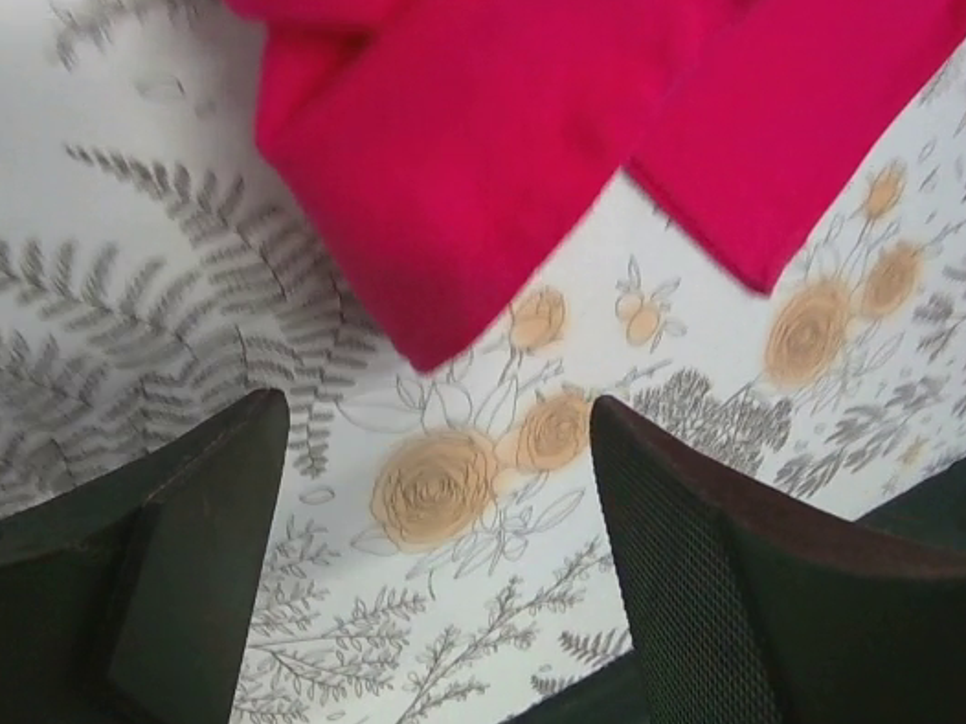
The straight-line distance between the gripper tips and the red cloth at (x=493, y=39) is 7.3 cm.
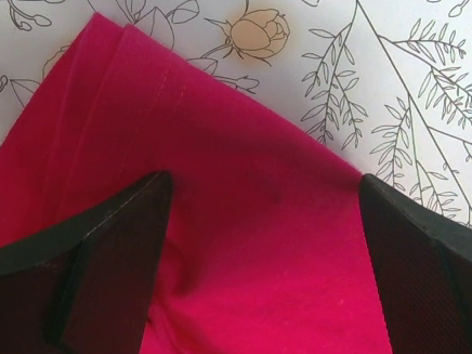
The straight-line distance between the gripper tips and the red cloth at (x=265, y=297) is 5.4 cm.
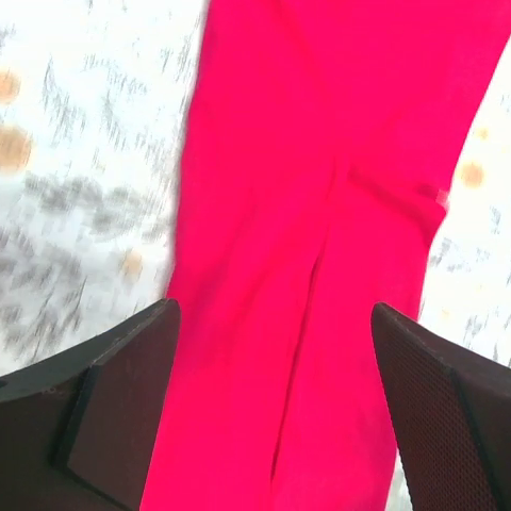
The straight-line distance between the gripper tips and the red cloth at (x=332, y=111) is 21.9 cm.
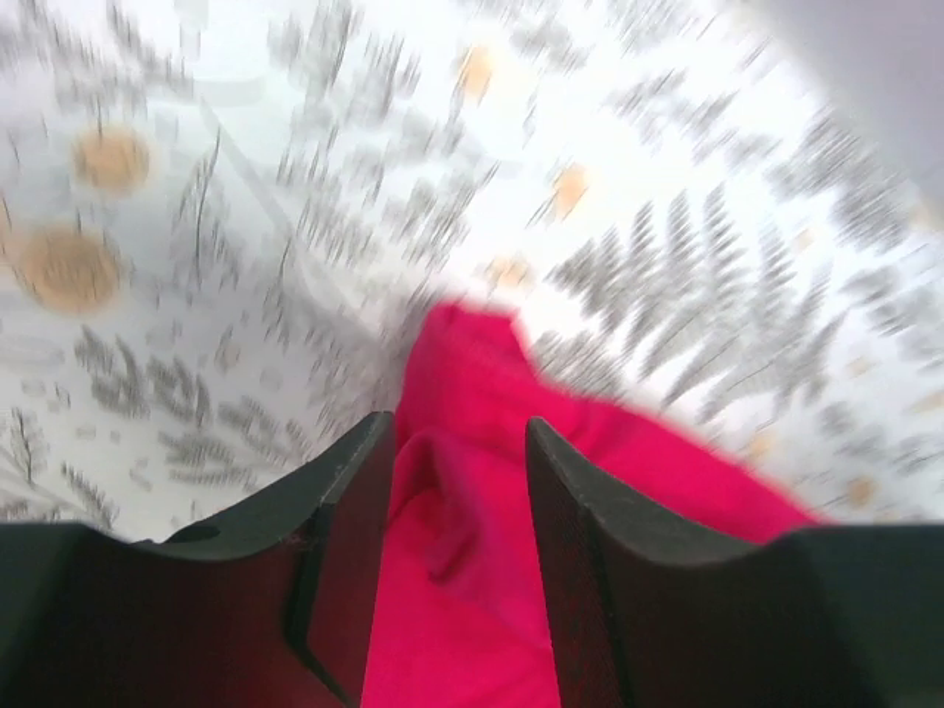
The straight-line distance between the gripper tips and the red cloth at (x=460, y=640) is 9.7 cm.
